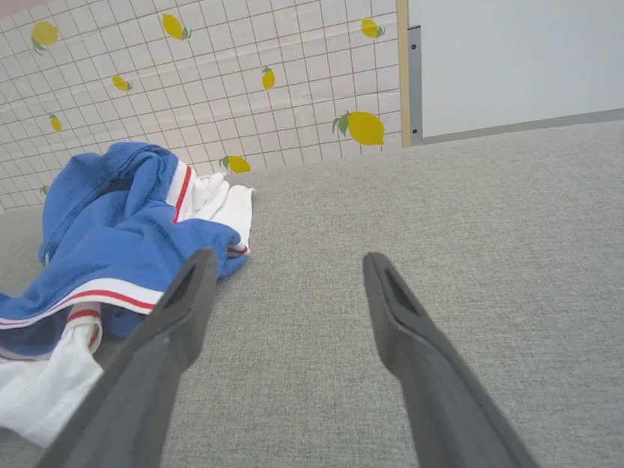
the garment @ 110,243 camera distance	23.1 centimeters
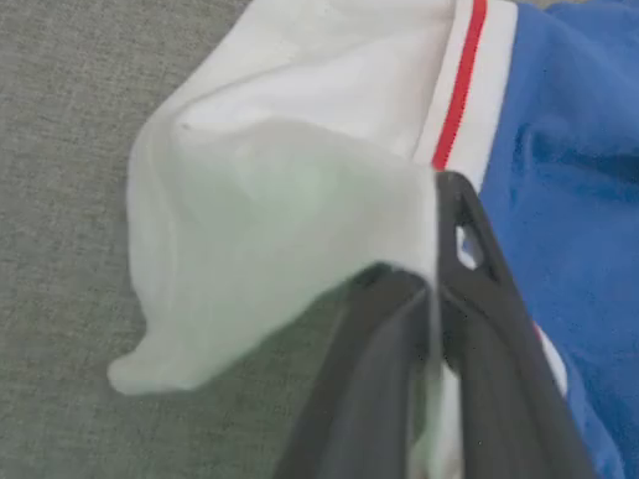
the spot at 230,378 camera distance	15.3 centimeters
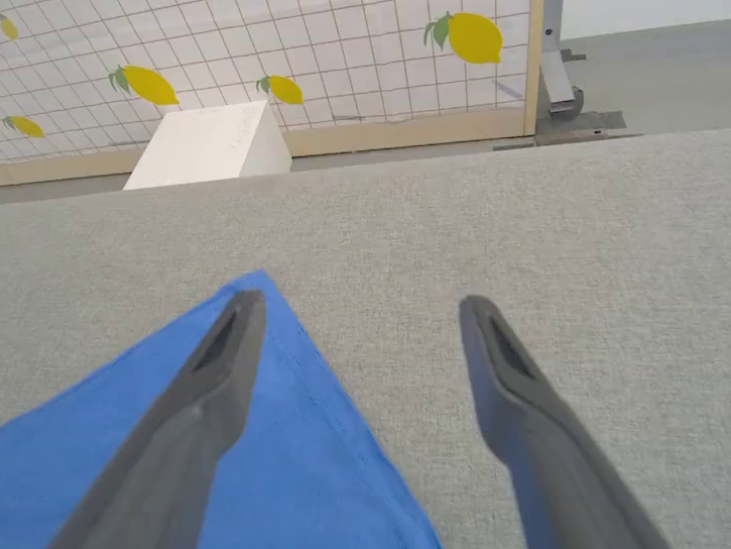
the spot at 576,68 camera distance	94.9 centimeters
